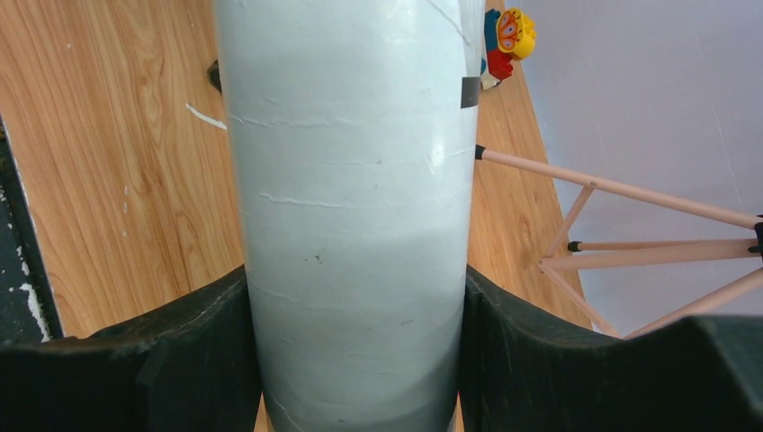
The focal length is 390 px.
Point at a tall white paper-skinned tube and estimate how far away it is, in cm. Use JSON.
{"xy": [345, 69], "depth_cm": 6.7}
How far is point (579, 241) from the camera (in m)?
0.678
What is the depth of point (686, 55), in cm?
55.7
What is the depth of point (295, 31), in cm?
6.6
